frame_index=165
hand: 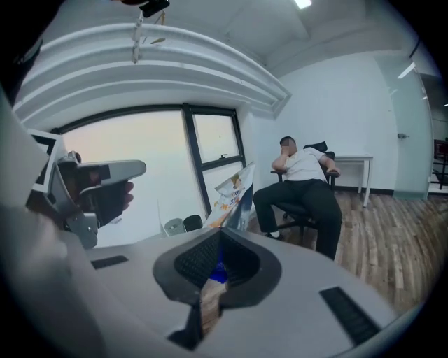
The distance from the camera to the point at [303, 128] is 164 cm.
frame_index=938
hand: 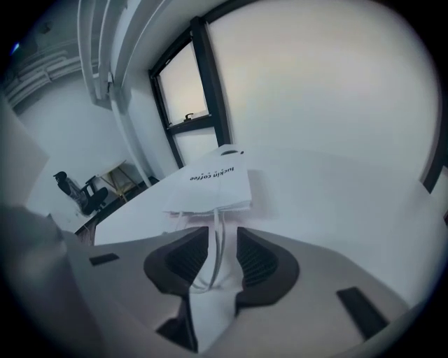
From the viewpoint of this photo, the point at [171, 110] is 106 cm away.
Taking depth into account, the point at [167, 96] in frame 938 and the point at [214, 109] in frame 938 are 78 cm apart.
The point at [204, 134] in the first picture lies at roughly 142 cm from the camera.
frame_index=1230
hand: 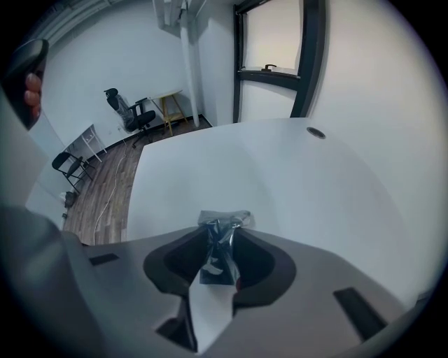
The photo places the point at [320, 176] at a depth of 15 cm.
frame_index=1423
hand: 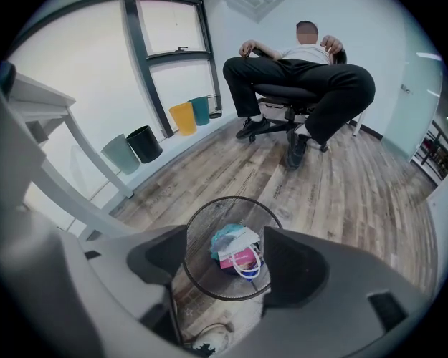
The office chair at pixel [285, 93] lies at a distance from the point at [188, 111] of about 78 cm.
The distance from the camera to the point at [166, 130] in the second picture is 123 cm.
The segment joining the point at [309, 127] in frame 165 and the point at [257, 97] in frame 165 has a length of 112 cm.
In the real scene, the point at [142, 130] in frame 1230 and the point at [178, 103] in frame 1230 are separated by 96 cm, point to point.
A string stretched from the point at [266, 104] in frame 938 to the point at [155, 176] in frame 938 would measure 210 cm.
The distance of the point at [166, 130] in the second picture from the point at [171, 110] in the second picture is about 28 cm.
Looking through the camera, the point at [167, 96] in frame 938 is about 96 cm away.
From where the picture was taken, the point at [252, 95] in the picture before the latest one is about 95 cm away.
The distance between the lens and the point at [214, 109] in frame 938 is 69 cm.
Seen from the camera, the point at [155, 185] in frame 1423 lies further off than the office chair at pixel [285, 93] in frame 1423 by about 28 cm.
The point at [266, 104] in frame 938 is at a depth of 54 cm.
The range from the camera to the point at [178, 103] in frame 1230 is 173 cm.
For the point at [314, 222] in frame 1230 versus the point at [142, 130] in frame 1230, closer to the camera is the point at [314, 222] in frame 1230.
